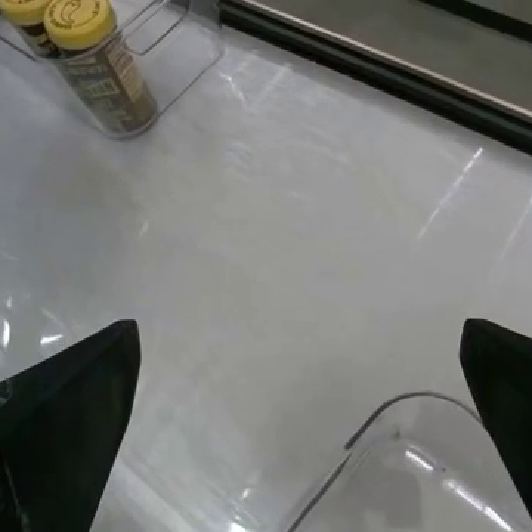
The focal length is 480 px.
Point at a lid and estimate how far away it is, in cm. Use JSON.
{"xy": [83, 34], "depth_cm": 33.2}
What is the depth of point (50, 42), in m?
0.366
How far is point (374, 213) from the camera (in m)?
0.373
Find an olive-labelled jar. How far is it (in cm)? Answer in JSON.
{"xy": [99, 71], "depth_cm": 36.4}
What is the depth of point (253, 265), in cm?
36.9
